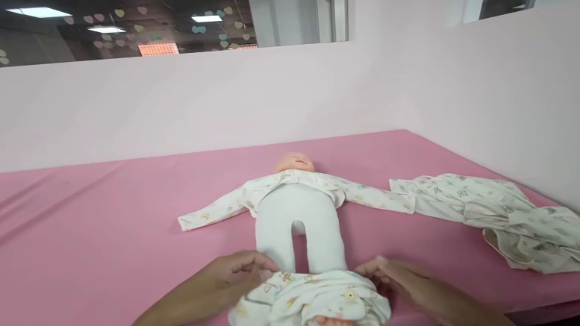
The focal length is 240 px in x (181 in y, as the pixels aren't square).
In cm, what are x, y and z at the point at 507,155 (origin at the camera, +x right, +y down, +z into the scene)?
(94.3, -4.4, 101.8)

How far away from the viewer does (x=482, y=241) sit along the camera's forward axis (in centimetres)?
43.9

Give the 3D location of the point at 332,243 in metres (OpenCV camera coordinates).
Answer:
(0.068, 0.166, 0.406)

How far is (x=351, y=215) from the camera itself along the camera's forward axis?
0.524m

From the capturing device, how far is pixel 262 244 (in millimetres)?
413

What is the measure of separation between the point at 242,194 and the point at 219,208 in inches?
2.62

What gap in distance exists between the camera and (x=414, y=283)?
0.984 feet

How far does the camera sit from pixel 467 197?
517mm

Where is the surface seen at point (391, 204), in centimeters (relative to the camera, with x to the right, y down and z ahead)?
(21.9, 11.6, 53.3)

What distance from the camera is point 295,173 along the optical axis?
515mm

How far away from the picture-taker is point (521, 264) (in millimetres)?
385

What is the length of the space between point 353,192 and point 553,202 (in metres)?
0.410

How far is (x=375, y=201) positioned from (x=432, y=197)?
5.20 inches

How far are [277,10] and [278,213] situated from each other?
7.091 feet

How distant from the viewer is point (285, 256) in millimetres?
390

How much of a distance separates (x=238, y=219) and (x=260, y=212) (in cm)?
10.4

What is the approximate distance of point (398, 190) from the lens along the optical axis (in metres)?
0.599
